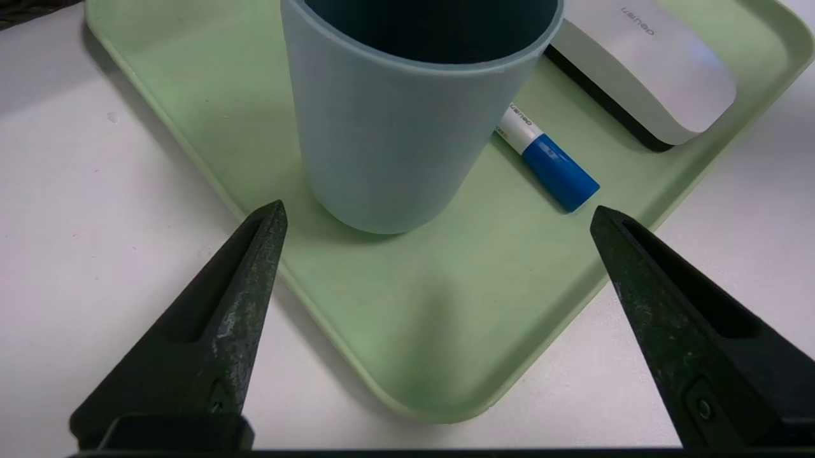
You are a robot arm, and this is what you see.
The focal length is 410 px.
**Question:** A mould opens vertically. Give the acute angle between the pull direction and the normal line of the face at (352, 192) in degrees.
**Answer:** 89

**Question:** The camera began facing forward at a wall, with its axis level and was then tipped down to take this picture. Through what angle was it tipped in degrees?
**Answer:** 65

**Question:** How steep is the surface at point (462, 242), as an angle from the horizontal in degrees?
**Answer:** 0

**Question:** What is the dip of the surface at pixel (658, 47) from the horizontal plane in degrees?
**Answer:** 5

